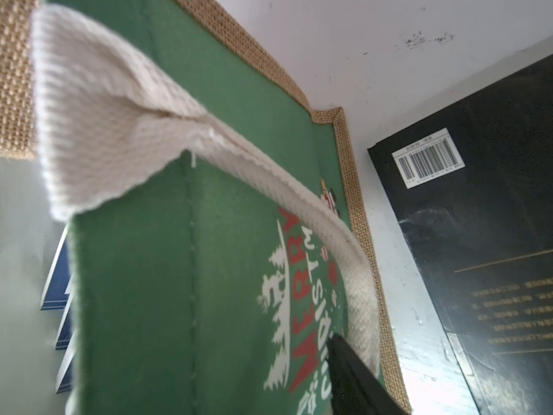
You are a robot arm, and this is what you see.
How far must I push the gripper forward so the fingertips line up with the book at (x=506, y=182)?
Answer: 10.0 centimeters
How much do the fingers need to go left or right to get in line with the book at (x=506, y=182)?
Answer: 16.9 centimeters to the right
